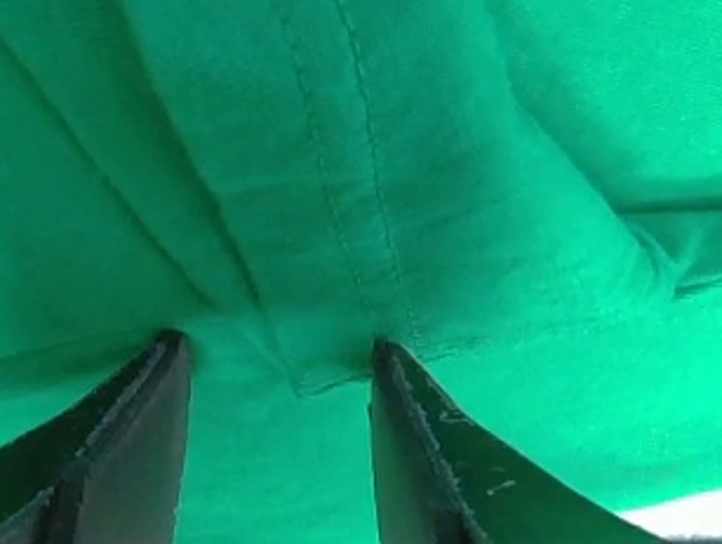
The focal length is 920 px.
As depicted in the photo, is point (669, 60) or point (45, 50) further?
point (669, 60)

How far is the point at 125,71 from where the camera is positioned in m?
0.11

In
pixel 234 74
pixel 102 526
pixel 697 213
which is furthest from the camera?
pixel 697 213

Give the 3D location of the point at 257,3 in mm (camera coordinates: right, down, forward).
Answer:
(-12, -32, 108)

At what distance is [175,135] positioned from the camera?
0.12m

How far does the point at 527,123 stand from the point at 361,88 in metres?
0.03

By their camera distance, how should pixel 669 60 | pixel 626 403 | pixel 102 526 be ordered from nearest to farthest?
pixel 102 526, pixel 669 60, pixel 626 403

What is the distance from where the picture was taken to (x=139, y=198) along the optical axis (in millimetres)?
126

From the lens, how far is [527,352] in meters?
0.19

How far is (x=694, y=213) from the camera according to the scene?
183 mm

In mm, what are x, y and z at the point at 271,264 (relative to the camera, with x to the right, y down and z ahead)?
(-14, -1, 141)

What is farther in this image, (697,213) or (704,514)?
(704,514)

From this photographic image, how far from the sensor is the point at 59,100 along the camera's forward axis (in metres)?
0.11

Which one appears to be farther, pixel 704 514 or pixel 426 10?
pixel 704 514

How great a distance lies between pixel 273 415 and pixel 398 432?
66mm

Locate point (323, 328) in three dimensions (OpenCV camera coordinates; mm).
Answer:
(-7, 9, 156)

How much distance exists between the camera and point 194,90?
0.377ft

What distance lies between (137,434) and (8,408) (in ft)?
0.16

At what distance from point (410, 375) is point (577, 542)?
54mm

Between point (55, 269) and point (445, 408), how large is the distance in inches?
2.34

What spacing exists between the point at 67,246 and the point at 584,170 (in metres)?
0.09

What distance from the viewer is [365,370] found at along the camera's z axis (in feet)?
0.55

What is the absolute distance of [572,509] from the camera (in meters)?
0.08
